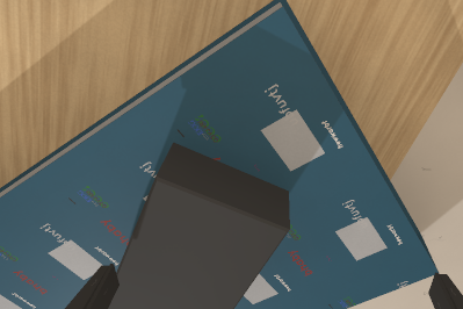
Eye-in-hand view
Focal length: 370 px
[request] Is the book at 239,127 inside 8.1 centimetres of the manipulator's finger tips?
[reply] yes
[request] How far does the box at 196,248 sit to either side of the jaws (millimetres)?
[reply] left: 26 millimetres
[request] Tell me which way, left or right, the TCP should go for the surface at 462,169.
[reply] right
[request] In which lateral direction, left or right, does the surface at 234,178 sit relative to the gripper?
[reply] left
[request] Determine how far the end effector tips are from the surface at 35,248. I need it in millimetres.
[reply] 104 millimetres
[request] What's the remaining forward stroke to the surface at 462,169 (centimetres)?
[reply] 5.6 centimetres
